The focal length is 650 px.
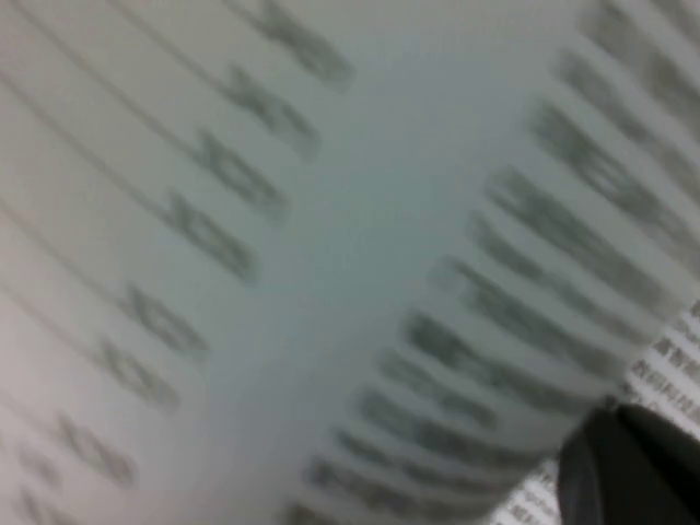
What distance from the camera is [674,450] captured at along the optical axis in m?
0.090

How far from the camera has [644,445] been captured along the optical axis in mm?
95

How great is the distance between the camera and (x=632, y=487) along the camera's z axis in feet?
0.286

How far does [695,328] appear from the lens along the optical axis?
0.429 feet

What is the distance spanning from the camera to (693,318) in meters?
0.131

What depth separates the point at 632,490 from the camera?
87 millimetres

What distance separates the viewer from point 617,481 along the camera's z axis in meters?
0.089

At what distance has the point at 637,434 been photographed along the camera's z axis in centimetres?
9.7
